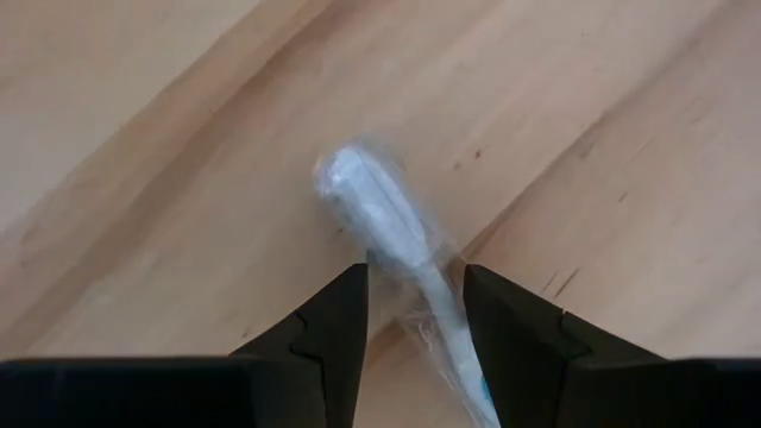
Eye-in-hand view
Operator: you're the gripper. is the wrapped toothbrush at (379, 216) less than 4.1 centimetres from your fingertips?
Robot: yes
